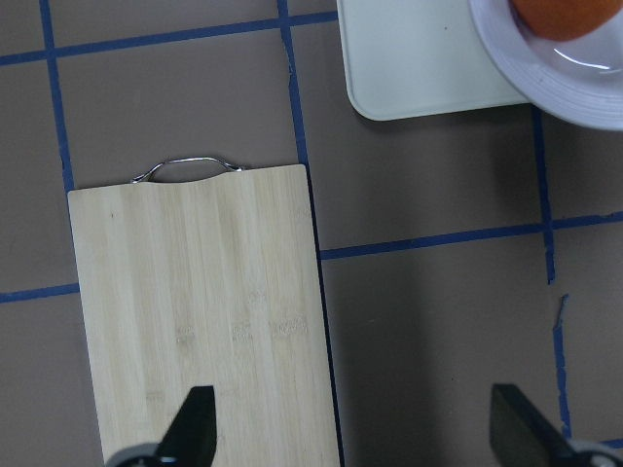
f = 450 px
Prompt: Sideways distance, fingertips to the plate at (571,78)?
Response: It comes to 20.7 centimetres right.

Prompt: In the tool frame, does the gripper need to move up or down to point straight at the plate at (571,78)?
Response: You'd move up.

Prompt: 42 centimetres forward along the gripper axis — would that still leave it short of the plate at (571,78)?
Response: No

